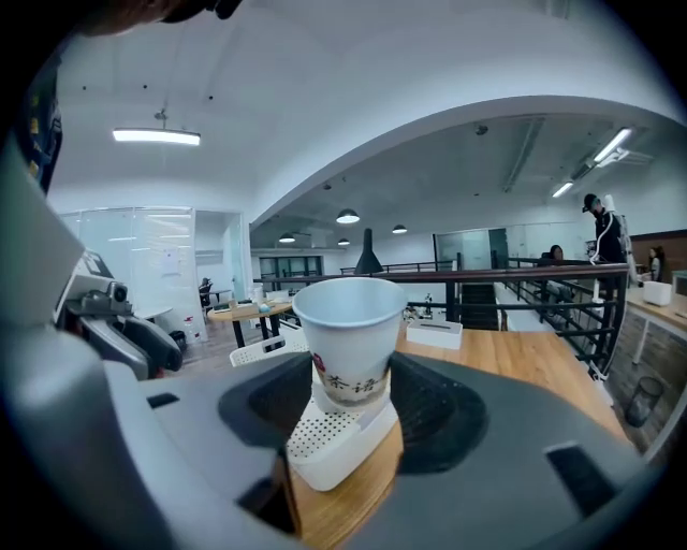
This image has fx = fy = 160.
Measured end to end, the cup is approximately 70 mm.
